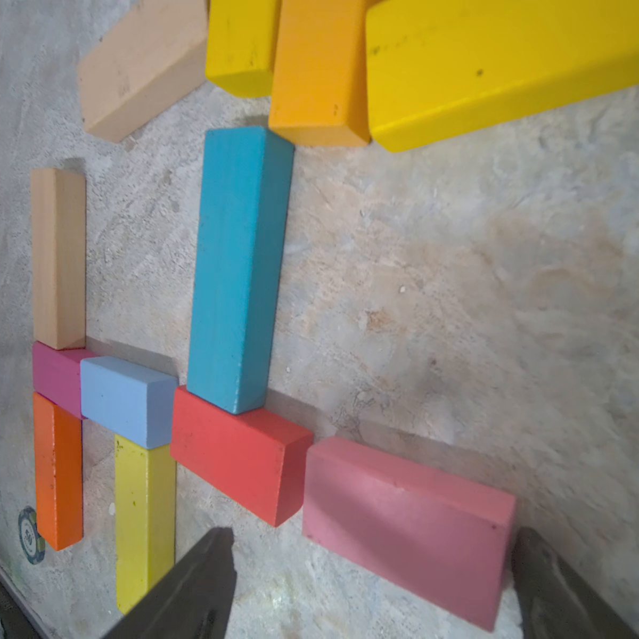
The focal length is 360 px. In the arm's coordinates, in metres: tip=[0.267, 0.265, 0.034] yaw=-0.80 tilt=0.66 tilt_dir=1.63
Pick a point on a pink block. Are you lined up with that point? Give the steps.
Pink block: at (404, 531)
Where the gripper would land if it went straight down: (382, 531)
Gap right in the picture ≈ 0.007 m
Gap up in the picture ≈ 0.002 m
Picture right, in the arm's axes = (cos(yaw), sin(yaw)) = (cos(-0.80), sin(-0.80)) = (0.697, -0.717)
Picture up, in the arm's axes = (-sin(yaw), cos(yaw)) = (0.717, 0.697)
Move = gap right × picture right + gap up × picture up = 0.007 × (0.697, -0.717) + 0.002 × (0.717, 0.697) = (0.006, -0.004) m
Target = tip + move = (0.267, 0.265) + (0.006, -0.004) = (0.273, 0.261) m
Distance to move = √(0.006² + (-0.004)²) = 0.007 m
Lined up (within 0.02 m)? 0.007 < 0.02, so yes
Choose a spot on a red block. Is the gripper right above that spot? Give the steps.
Red block: at (233, 448)
Where the gripper would land if it went straight down: (382, 531)
Gap right in the picture ≈ -0.060 m
Gap up in the picture ≈ 0.011 m
Picture right, in the arm's axes = (cos(yaw), sin(yaw)) = (cos(-0.80), sin(-0.80)) = (0.697, -0.717)
Picture up, in the arm's axes = (-sin(yaw), cos(yaw)) = (0.717, 0.697)
Move = gap right × picture right + gap up × picture up = -0.060 × (0.697, -0.717) + 0.011 × (0.717, 0.697) = (-0.034, 0.051) m
Target = tip + move = (0.267, 0.265) + (-0.034, 0.051) = (0.233, 0.316) m
Distance to move = √((-0.034)² + 0.051²) = 0.061 m
Lined up (within 0.02 m)? 0.061 ≥ 0.02, so no
